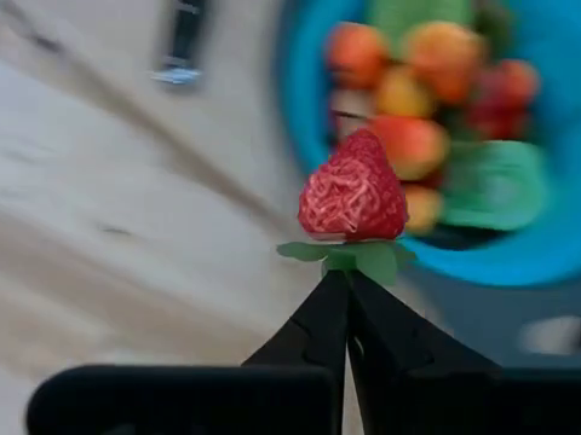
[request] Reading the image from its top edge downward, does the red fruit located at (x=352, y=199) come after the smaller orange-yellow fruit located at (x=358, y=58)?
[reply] Yes.
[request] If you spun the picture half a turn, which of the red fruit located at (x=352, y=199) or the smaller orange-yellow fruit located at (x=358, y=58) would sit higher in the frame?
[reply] The red fruit.
